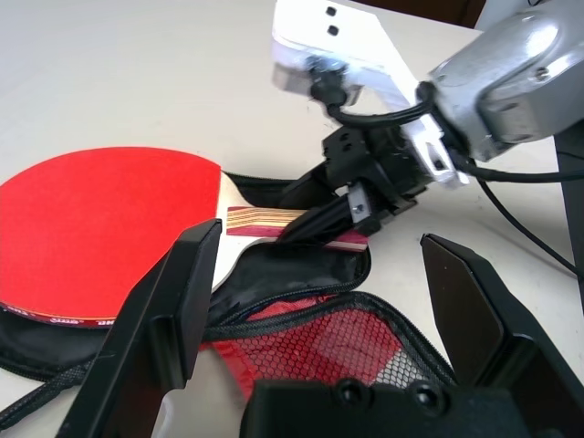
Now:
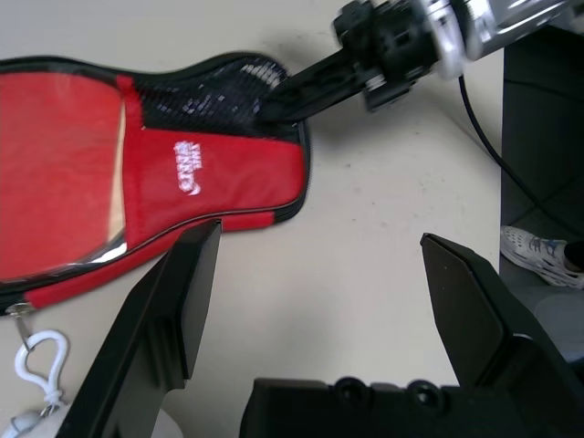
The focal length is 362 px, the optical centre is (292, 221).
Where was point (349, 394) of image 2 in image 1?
on the gripper
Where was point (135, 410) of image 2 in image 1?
on the gripper
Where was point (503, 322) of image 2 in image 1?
on the gripper
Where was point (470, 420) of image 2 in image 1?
on the gripper
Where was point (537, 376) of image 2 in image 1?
on the gripper
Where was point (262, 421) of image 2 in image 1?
on the gripper
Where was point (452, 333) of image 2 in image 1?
on the gripper
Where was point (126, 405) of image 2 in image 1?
on the gripper
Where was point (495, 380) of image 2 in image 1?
on the gripper
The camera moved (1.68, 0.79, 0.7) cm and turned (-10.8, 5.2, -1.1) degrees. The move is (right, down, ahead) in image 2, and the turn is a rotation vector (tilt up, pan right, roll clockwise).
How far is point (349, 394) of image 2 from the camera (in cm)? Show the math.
Same point in image 1: it moves with the camera, so can't triangulate
Depth by eye ~ 6.1 cm
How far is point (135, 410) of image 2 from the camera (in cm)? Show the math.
Same point in image 1: it moves with the camera, so can't triangulate
Depth by eye ~ 6.9 cm
